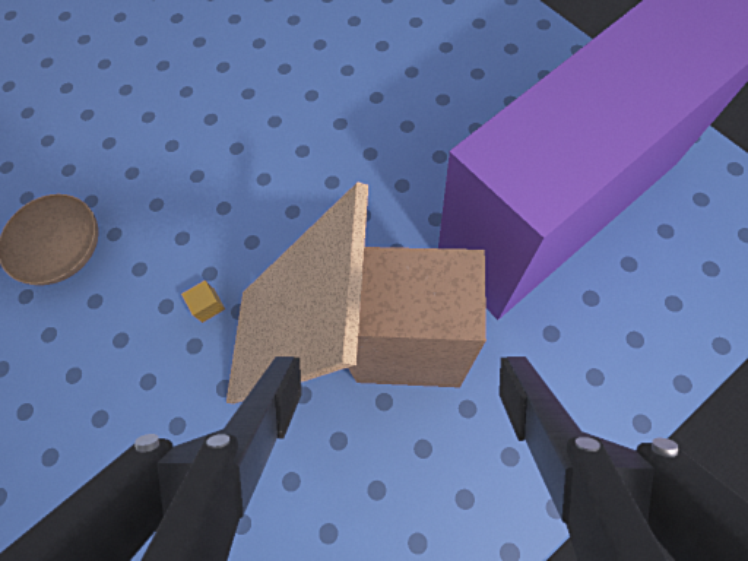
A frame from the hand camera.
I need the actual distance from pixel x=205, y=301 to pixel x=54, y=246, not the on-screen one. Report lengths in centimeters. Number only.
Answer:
16.2
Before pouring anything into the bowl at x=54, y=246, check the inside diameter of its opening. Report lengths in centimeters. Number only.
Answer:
8.2
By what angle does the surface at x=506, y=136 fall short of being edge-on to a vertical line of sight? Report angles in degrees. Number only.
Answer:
90
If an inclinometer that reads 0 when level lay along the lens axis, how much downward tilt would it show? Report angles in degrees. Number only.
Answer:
69
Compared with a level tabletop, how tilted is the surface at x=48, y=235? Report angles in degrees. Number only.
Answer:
0
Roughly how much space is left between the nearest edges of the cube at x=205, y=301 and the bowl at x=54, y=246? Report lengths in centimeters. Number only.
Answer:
9.3
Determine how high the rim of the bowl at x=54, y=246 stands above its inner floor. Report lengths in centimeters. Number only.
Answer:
1.7
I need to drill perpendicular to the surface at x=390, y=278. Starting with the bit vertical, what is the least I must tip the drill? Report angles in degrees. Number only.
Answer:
0
